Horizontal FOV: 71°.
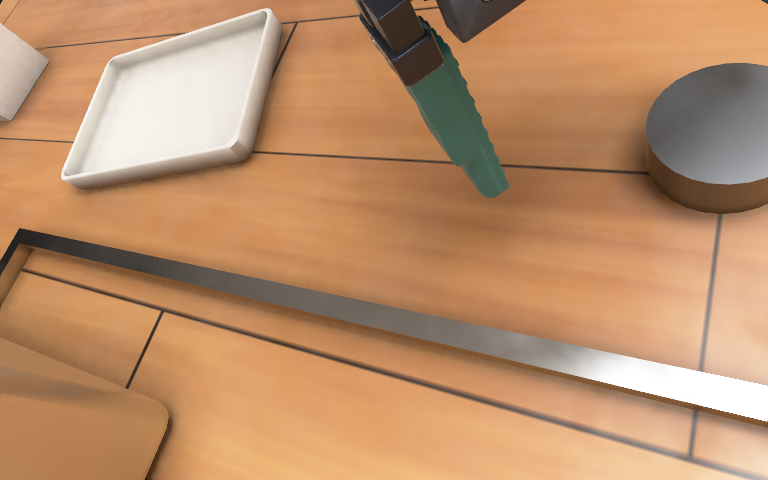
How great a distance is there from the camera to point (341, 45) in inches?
15.09

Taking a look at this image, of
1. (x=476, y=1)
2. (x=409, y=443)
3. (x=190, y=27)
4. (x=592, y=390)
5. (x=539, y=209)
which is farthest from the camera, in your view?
(x=190, y=27)

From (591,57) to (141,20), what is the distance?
442 mm

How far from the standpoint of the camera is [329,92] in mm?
367

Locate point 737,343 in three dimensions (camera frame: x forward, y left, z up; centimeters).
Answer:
(20.6, -13.6, -4.0)

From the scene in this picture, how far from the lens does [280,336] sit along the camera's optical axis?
0.296 metres

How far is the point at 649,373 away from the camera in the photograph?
20.3 centimetres

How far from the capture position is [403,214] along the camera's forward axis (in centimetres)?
29.7

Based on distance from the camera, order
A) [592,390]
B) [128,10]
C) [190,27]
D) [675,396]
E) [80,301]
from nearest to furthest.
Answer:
[675,396]
[592,390]
[80,301]
[190,27]
[128,10]

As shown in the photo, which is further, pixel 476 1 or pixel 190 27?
pixel 190 27

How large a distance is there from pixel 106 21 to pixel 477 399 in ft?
1.814

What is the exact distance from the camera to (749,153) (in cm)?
21.0

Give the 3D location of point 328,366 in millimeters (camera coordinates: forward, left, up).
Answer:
(276, 29, -65)

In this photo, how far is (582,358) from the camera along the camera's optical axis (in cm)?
21.5

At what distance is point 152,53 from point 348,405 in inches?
14.38

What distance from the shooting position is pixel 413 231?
0.290 meters

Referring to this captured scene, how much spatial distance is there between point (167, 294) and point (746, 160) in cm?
32.2

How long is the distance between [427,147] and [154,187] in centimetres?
21.9

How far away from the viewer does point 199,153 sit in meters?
0.366

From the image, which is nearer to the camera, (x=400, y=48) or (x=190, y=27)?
(x=400, y=48)

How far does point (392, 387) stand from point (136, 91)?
364 mm

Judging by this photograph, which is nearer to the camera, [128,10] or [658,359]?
[658,359]

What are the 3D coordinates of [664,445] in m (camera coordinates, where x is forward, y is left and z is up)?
(0.202, -0.106, -0.078)
